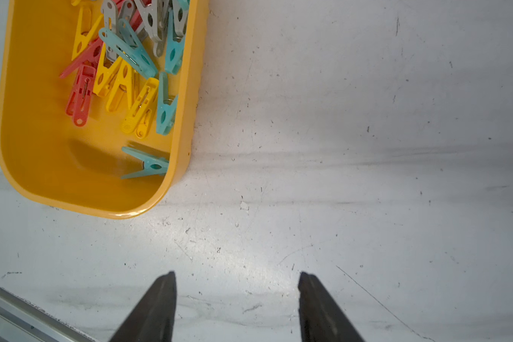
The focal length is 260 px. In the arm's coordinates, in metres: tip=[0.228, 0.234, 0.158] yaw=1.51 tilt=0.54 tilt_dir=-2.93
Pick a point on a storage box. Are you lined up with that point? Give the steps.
Storage box: pixel (48, 157)
Where the gripper would land: (265, 210)
Error right in the image ≈ -0.211 m
Error up in the image ≈ 0.045 m
Image right, in the arm's axes = (cos(yaw), sin(yaw)) = (cos(1.51), sin(1.51)) = (0.061, 0.998)
Image up, in the arm's axes = (-sin(yaw), cos(yaw)) = (-0.998, 0.061)
Move = error right × image right + error up × image up = -0.211 × (0.061, 0.998) + 0.045 × (-0.998, 0.061) = (-0.058, -0.208) m
Goal = tip + move = (0.228, 0.234) + (-0.058, -0.208) = (0.170, 0.026) m
Length of the move = √((-0.058)² + (-0.208)²) = 0.216 m
Lined up (within 0.02 m)? 0.216 ≥ 0.02, so no
